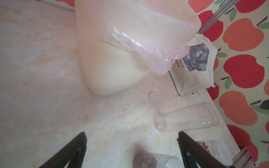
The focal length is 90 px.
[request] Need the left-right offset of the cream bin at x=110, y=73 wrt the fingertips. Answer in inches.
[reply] left by 1.7 inches
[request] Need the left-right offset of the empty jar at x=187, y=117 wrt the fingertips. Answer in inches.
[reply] right by 5.6 inches
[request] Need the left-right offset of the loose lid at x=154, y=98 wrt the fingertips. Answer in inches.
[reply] right by 3.5 inches
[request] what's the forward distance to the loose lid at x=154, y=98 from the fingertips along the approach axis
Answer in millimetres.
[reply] about 262 millimetres
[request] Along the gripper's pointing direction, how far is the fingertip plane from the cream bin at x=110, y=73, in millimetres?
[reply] about 107 millimetres
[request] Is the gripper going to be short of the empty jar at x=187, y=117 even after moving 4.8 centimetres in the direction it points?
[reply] yep
